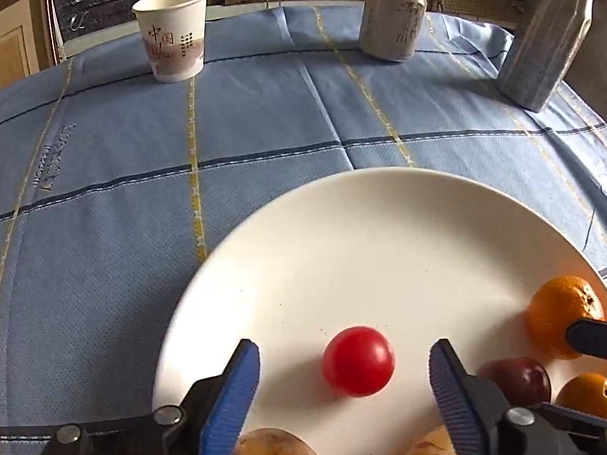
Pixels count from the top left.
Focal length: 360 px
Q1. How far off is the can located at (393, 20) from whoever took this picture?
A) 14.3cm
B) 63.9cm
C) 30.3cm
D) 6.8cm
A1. C

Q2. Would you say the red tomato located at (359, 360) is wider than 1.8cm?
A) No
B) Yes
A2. B

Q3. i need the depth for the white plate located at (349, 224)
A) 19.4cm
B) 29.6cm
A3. A

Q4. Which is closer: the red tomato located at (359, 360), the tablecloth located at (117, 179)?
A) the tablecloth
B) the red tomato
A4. B

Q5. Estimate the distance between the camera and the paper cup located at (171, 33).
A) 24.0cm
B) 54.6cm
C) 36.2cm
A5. A

